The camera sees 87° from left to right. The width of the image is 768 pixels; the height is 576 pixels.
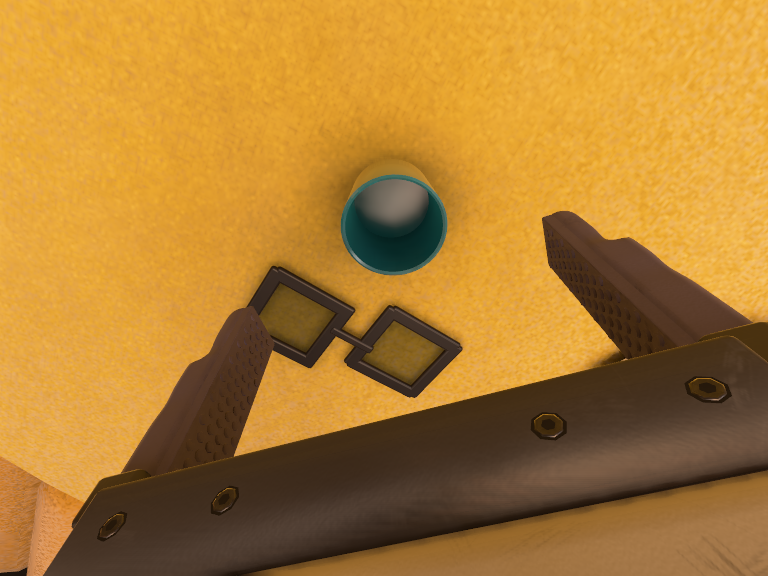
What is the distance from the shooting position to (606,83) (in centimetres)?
24.1

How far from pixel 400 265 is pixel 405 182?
56 mm

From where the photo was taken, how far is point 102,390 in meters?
0.355

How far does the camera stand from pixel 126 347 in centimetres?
33.2

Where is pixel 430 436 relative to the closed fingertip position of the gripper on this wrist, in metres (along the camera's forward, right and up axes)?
(-0.092, 0.002, -0.023)

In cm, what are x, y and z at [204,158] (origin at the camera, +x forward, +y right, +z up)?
(25.9, -11.6, 8.3)

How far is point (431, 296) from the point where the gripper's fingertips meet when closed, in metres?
0.163

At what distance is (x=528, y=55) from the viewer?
23.3 cm

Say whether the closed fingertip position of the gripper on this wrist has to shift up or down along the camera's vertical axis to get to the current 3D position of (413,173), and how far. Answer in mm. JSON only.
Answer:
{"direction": "up", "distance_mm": 63}

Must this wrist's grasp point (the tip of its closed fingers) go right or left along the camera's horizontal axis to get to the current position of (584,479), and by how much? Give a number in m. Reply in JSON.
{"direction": "right", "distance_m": 0.019}

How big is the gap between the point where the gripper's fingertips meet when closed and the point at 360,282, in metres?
0.154

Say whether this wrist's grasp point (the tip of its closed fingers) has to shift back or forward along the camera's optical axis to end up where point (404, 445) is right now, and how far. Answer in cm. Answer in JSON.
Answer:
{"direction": "back", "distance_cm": 9.2}

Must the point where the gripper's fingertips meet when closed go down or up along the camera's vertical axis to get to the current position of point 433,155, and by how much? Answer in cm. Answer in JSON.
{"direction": "up", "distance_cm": 8.5}

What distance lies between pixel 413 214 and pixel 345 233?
6.3 centimetres

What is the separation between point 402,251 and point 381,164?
55 millimetres

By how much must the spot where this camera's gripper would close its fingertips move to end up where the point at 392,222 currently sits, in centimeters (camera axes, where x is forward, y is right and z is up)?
(12.0, 0.1, 4.3)

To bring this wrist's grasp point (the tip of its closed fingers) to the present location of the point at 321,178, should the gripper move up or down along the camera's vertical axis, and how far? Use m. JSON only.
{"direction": "up", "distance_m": 0.072}

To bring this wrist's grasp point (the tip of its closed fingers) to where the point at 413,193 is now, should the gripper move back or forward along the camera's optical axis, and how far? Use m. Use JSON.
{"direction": "forward", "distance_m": 0.110}

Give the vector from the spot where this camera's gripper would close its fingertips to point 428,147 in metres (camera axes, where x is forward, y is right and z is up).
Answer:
(0.105, 0.024, 0.089)

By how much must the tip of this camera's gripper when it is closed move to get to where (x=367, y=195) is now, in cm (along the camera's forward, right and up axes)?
(11.1, -1.6, 6.0)
